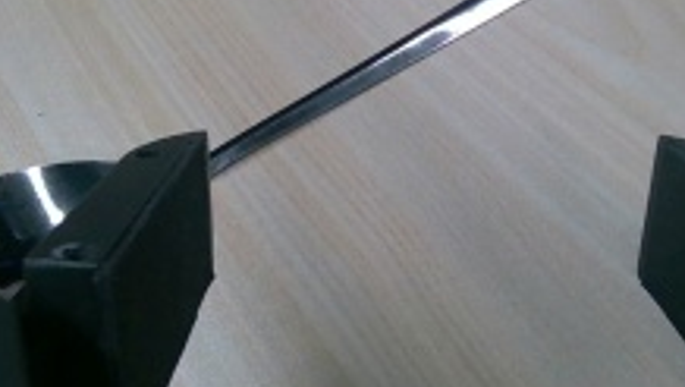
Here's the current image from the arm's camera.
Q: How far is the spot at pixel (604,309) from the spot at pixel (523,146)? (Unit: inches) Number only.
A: 1.6
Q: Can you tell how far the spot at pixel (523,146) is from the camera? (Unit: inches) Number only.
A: 6.2
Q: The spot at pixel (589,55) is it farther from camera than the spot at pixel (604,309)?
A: yep
